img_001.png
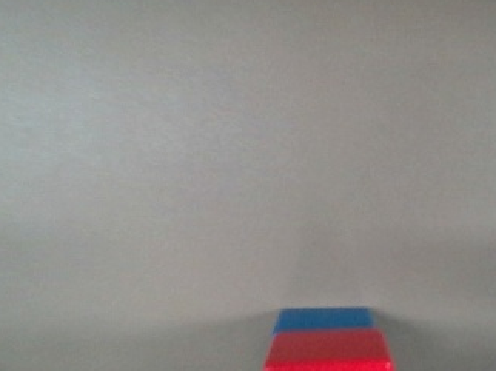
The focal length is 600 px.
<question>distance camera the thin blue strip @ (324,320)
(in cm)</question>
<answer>29.6 centimetres</answer>
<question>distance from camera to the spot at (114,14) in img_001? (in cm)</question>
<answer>34.2 centimetres</answer>
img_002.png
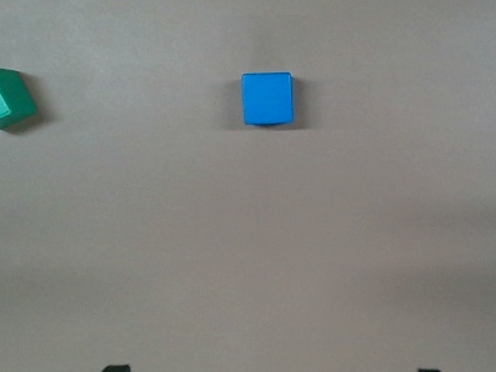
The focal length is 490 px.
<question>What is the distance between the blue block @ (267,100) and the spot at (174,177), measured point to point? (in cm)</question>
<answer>14.9 centimetres</answer>
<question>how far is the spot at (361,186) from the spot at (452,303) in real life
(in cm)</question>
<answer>18.1 centimetres</answer>
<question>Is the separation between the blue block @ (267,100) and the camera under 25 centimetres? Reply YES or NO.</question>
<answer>NO</answer>
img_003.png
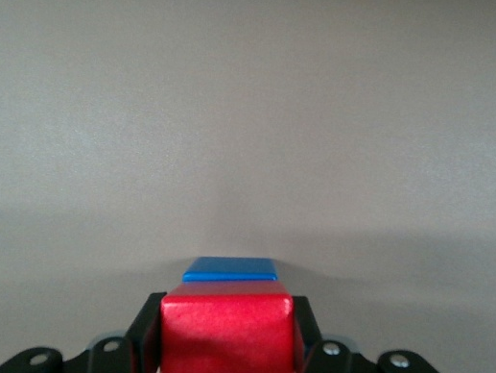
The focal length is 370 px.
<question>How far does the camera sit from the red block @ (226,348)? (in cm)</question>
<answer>14.2 centimetres</answer>
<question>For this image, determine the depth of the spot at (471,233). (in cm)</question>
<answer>23.4 centimetres</answer>
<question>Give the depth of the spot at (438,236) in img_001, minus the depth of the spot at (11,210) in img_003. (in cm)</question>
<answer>7.0 centimetres</answer>
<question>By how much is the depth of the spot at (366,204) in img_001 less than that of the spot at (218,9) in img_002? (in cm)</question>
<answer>20.7 centimetres</answer>
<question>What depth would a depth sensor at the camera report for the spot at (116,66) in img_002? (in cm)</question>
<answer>55.0 centimetres</answer>
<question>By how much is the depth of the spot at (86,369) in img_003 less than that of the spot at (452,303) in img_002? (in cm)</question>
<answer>43.5 centimetres</answer>
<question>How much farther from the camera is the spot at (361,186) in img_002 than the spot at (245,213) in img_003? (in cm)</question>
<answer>29.7 centimetres</answer>
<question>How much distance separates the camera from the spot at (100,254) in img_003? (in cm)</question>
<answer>24.2 centimetres</answer>
